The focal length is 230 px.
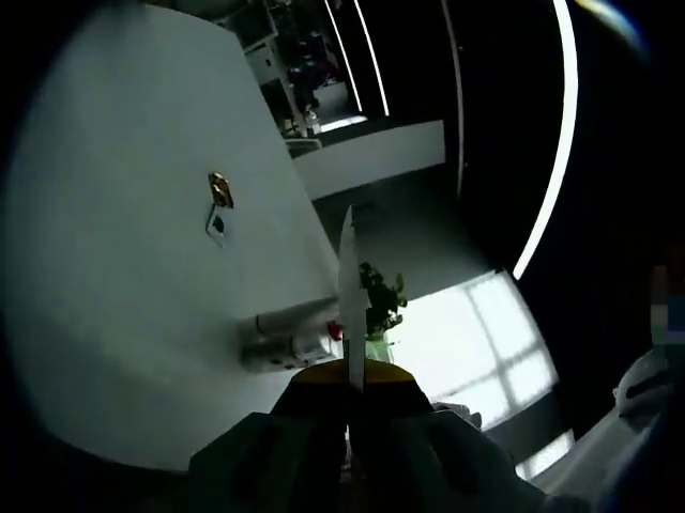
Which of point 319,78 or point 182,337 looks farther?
point 319,78

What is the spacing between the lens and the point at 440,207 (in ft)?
11.019

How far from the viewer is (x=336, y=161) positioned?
2.781 metres

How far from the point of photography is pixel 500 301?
229.0cm

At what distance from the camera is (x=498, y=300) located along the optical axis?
90.74 inches

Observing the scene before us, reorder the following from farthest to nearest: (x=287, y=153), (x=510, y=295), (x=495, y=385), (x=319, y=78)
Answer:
(x=319, y=78) > (x=510, y=295) > (x=495, y=385) > (x=287, y=153)

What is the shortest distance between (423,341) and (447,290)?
724mm

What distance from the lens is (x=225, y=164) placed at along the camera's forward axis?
37.2cm

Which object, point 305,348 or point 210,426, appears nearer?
point 210,426

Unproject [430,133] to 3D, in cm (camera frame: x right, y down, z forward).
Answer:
(114.9, -168.6, 263.5)

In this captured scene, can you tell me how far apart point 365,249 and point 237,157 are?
280.2cm

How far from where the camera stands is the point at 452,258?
281.9 centimetres

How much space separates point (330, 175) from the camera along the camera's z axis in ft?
9.573

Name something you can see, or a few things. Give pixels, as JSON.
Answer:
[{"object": "flat green sachet", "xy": [347, 295]}, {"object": "white table", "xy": [118, 268]}]

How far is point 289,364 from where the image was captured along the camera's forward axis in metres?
0.276

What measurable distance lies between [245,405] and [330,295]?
29.84 inches

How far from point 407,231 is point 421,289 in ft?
3.085

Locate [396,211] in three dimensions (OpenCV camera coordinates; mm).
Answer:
(780, -704, 3482)
